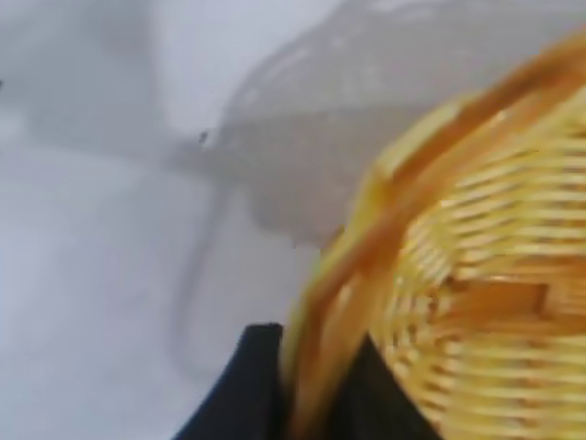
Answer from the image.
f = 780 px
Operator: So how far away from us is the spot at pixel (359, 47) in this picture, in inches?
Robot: Somewhere near 6.3 inches.
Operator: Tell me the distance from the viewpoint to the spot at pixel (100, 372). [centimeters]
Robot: Maybe 17.4 centimeters.
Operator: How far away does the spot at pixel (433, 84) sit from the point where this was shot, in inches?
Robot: About 6.5 inches.
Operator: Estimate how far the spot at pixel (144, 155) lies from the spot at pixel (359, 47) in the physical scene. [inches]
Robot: The distance is about 1.9 inches.
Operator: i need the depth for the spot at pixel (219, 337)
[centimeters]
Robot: 17.6 centimeters, roughly.
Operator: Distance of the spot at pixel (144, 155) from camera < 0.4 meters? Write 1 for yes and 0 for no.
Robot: 1
